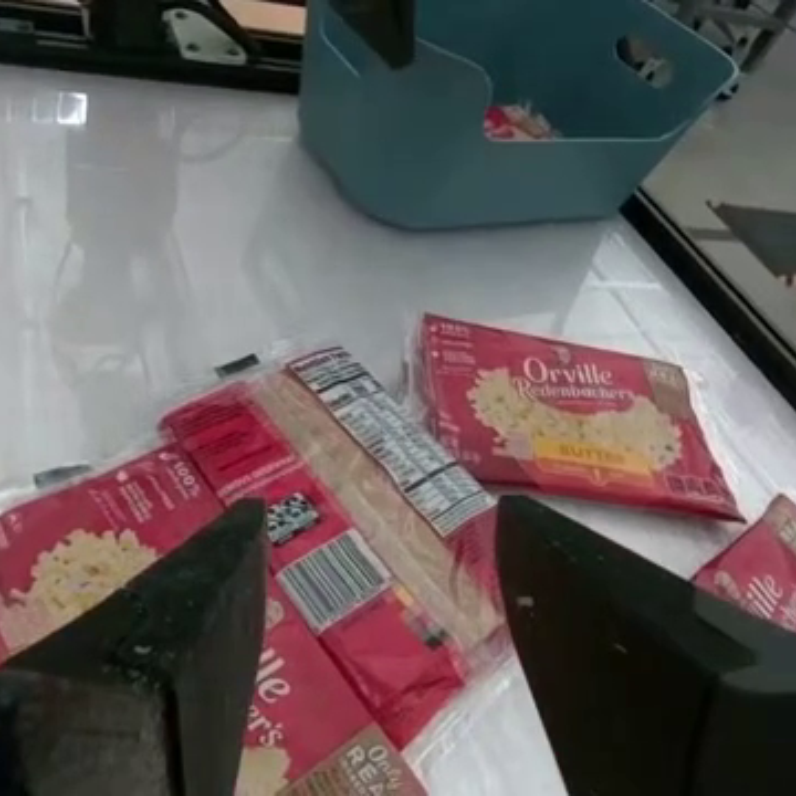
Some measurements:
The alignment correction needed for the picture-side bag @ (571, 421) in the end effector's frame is 11.9 centimetres right and 7.8 centimetres down.
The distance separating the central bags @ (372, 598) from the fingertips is 16.6 centimetres.
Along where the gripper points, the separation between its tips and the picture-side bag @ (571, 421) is 23.5 centimetres.
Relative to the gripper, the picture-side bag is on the right.
